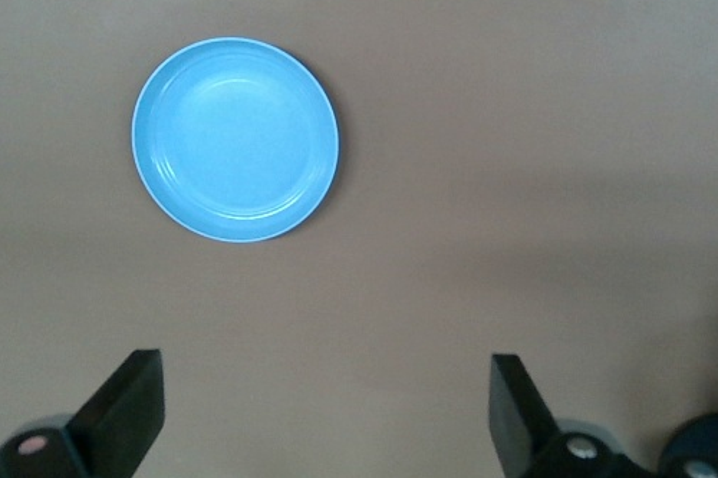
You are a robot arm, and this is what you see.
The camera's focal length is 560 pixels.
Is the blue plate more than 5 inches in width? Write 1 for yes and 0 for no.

1

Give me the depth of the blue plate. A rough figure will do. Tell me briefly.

22 inches or so.

